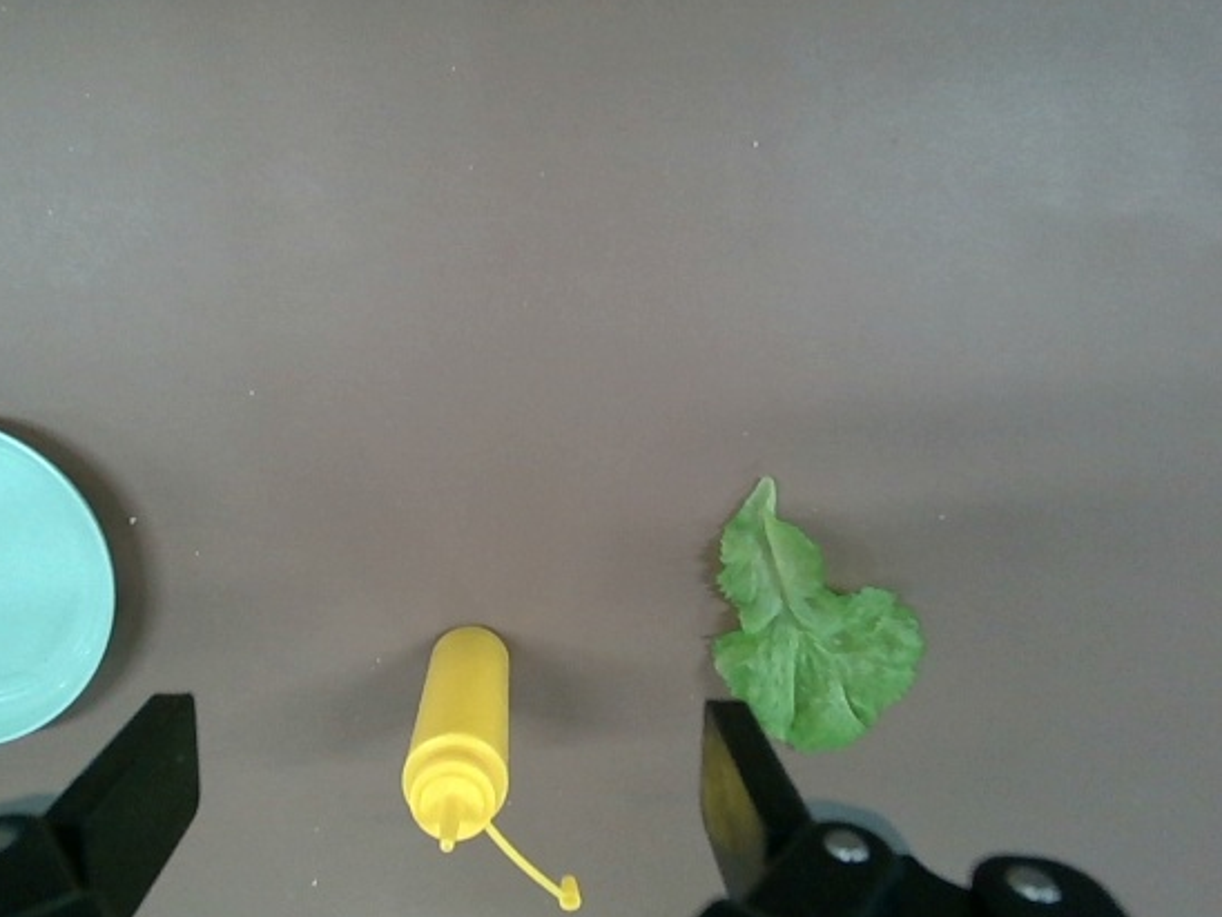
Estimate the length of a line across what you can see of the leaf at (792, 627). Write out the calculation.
Actual size ≈ 13.6 cm
Edges: (720, 559), (881, 711)
Size in pixels = √((881 − 720)² + (711 − 559)²) = 221 px
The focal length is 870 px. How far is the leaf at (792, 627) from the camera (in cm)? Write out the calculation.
Distance = focal length × actual size ÷ size in pixels = 870 × 13.6 ÷ 221 = 53.5 cm
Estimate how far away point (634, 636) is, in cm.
51.8
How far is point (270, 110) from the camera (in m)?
0.47
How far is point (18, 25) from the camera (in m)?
0.47
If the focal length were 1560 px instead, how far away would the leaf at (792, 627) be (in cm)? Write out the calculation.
Distance = focal length × actual size ÷ size in pixels = 1560 × 13.6 ÷ 221 = 96.0 cm
